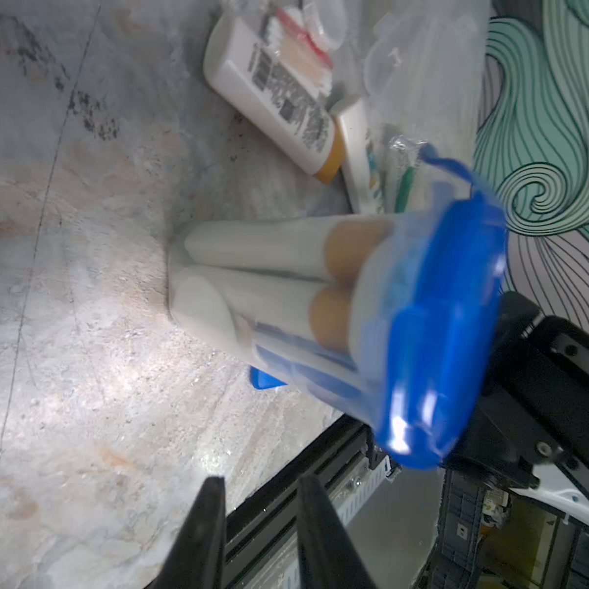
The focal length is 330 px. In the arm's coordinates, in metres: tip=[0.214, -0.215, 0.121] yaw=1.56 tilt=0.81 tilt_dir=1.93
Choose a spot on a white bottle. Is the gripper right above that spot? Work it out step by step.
White bottle: at (248, 76)
Going straight down, the gripper lands at: (108, 369)
Error right in the image ≈ 0.076 m
Error up in the image ≈ 0.144 m
Image right, in the arm's axes = (cos(yaw), sin(yaw)) = (cos(1.56), sin(1.56)) = (0.011, 1.000)
Image up, in the arm's axes = (-sin(yaw), cos(yaw)) = (-1.000, 0.011)
Move = error right × image right + error up × image up = 0.076 × (0.011, 1.000) + 0.144 × (-1.000, 0.011) = (-0.143, 0.078) m
New position = tip + move = (0.214, -0.215) + (-0.143, 0.078) = (0.071, -0.137) m
Length of the move = √((-0.143)² + 0.078²) = 0.163 m
Lined up (within 0.02 m)? 0.163 ≥ 0.02, so no
